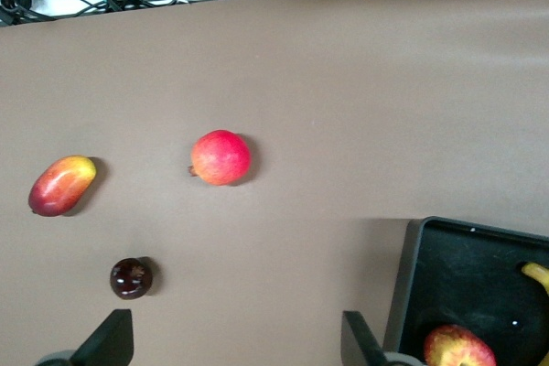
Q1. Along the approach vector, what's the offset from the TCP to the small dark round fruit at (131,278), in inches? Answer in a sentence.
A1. Projected onto the approach axis, the distance from the fingertips to the small dark round fruit at (131,278) comes to 13.3 inches.

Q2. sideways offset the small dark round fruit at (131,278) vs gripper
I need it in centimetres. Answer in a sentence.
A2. The lateral offset of the small dark round fruit at (131,278) from the gripper fingertips is 17.4 centimetres left.

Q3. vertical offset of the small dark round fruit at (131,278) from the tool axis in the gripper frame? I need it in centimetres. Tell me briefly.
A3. Go 8.8 centimetres down.

